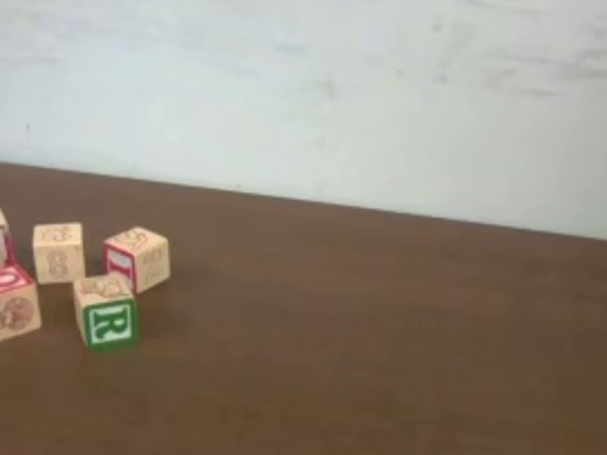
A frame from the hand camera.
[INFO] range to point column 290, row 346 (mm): 434
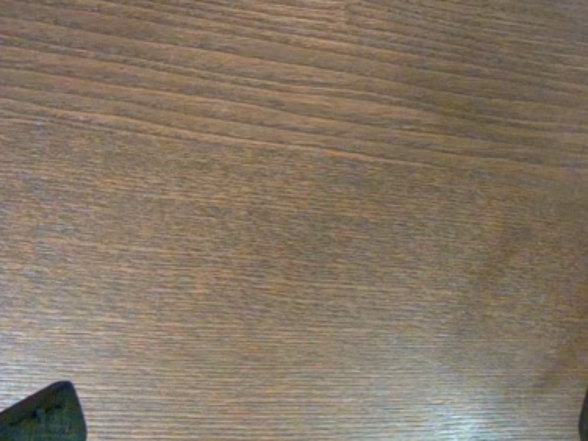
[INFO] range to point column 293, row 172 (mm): 205
